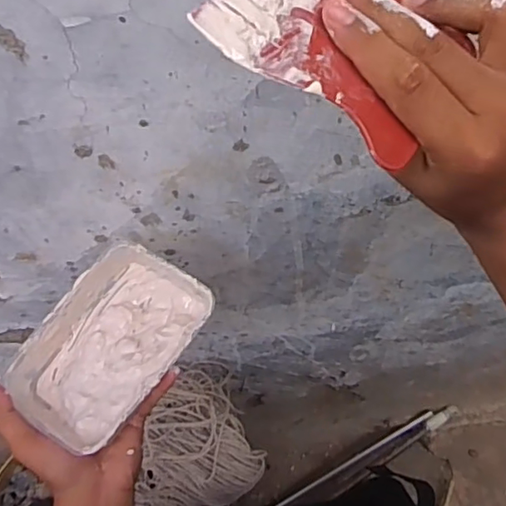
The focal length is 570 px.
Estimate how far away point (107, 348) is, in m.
0.474
